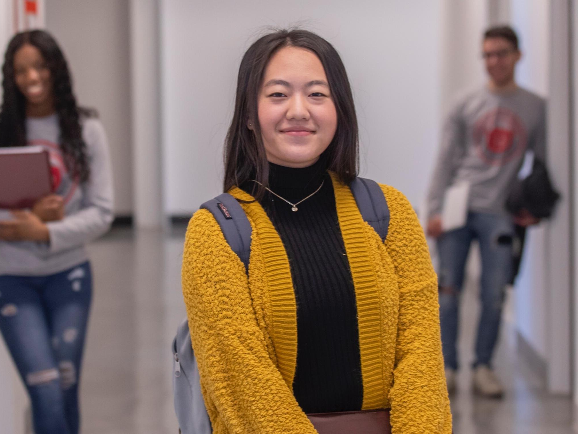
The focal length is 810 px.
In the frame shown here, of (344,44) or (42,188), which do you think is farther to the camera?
(344,44)

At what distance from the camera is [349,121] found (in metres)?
1.66

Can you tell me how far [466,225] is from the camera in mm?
4295

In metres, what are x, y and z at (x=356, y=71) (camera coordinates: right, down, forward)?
(0.98, -2.10, 11.80)

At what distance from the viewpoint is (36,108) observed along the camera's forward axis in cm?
310

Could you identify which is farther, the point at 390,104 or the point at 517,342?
the point at 390,104

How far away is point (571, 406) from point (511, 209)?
3.32 ft

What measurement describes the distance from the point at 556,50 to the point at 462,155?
28.5 inches

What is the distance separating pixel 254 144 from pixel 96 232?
62.2 inches

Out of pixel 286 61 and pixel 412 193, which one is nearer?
pixel 286 61

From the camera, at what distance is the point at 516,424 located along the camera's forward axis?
3820mm

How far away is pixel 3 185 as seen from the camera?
2829 millimetres

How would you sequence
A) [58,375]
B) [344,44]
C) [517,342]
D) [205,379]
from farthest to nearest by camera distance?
[344,44]
[517,342]
[58,375]
[205,379]

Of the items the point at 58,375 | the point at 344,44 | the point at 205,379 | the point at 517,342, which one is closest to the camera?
the point at 205,379

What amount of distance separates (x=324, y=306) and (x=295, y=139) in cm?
33

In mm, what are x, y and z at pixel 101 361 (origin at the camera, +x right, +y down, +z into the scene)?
(-1153, 887, 4972)

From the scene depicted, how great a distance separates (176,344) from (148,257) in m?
7.49

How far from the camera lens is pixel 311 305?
1551mm

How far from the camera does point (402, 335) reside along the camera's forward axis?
5.24 feet

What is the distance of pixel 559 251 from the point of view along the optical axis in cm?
419

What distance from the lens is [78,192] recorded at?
313 cm

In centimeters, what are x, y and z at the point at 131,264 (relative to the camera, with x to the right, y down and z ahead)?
(-168, 50, 863)

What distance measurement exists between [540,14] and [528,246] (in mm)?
1470
